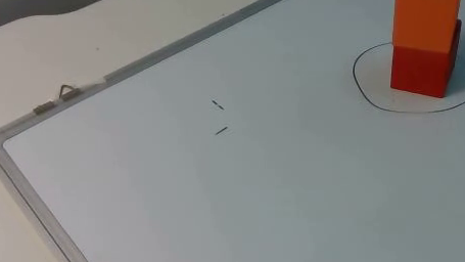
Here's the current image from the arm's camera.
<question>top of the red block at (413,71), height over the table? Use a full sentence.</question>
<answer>The top of the red block at (413,71) is 5.5 cm above the table.</answer>
